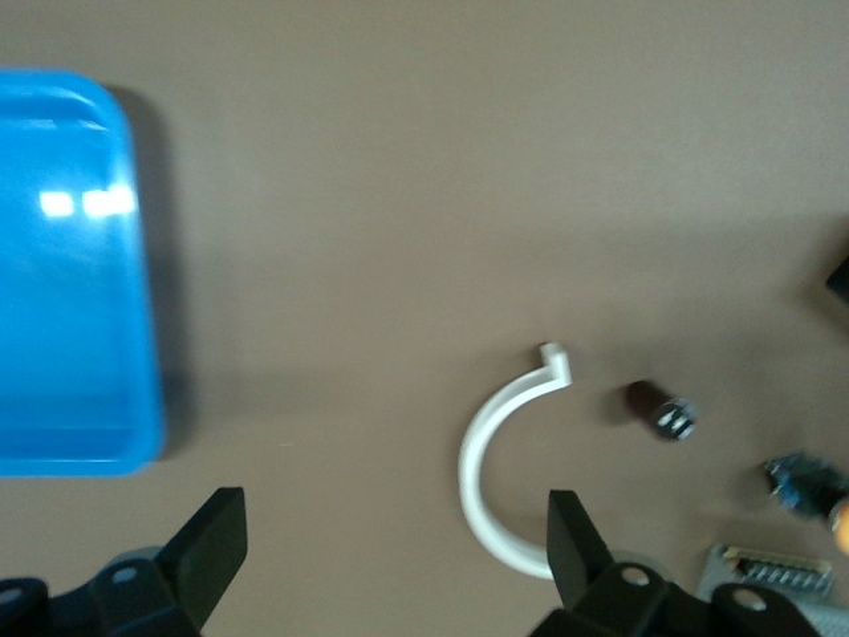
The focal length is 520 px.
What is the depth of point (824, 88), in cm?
33.2
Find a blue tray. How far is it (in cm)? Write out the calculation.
Position in the image: (81, 398)
Edges: (81, 77), (81, 474)
Apparent size = 474 − 77 = 397 px
Actual size ≈ 25.7 cm
Distance = focal length × actual size / apparent size = 520 × 25.7 / 397 = 33.7 cm
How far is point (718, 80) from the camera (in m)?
0.332
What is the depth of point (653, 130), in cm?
33.9
